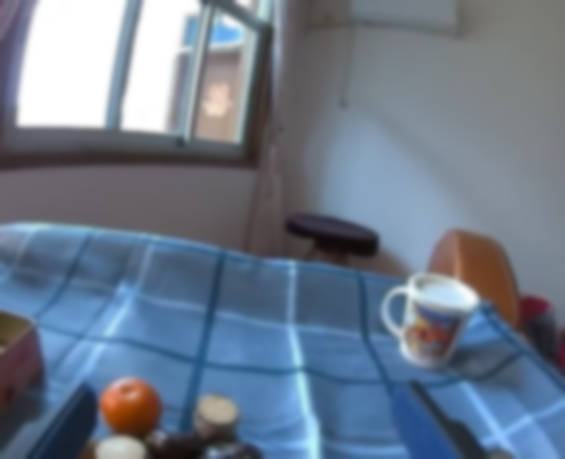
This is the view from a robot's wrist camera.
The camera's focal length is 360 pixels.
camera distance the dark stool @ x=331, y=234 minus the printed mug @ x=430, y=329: 1.76 m
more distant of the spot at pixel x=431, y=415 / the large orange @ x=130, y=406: The large orange @ x=130, y=406
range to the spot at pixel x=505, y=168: 2.07 m
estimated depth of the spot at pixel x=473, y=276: 1.18 m
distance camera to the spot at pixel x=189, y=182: 1.95 m
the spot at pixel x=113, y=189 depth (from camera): 1.47 m
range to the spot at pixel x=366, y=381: 0.35 m
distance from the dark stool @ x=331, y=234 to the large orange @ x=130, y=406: 1.97 m
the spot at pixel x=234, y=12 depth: 1.95 m
